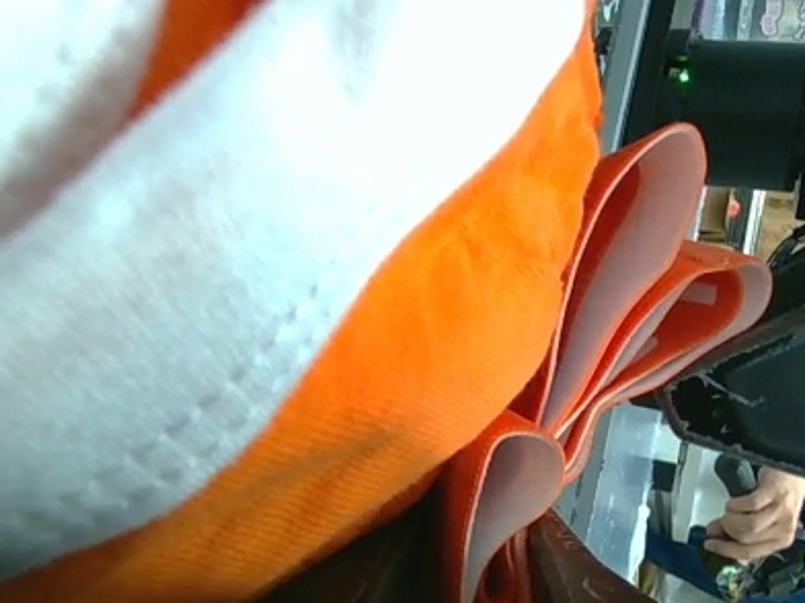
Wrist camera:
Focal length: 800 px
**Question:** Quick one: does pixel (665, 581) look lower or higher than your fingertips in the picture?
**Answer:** lower

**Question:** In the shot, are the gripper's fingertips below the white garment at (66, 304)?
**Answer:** yes

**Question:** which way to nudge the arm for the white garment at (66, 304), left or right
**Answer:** left

